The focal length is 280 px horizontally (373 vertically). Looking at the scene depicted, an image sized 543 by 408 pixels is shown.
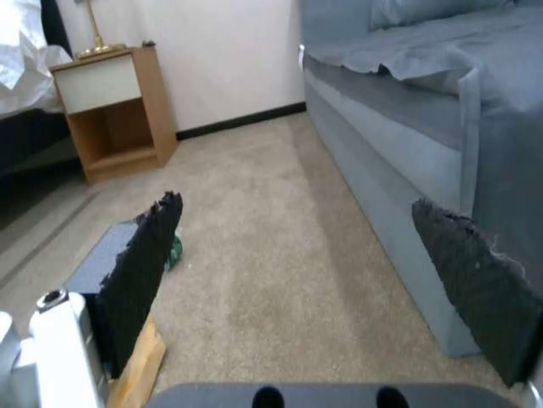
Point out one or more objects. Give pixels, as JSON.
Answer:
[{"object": "paper bag", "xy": [138, 359]}]

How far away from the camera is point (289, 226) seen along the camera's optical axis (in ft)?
2.573

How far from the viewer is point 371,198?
669mm

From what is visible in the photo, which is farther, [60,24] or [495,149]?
[60,24]

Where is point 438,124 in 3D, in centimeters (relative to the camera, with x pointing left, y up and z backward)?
(-20.1, 7.3, -33.1)

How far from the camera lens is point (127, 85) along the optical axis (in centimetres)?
128.7

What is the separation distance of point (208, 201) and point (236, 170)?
0.744 ft

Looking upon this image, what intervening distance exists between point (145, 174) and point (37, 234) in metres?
0.469

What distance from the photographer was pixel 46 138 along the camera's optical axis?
1301 millimetres

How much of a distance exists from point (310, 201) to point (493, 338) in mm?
793

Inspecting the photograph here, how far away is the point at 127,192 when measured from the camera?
1226 mm

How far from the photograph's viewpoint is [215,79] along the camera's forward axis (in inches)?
65.90

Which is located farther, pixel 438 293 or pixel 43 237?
pixel 43 237

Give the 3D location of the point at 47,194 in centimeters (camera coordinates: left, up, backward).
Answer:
(118.1, 4.1, -142.5)

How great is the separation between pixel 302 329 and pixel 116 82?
1257mm

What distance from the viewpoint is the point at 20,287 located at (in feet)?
2.584

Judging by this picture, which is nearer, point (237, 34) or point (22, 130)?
point (22, 130)

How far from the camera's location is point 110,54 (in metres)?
1.239
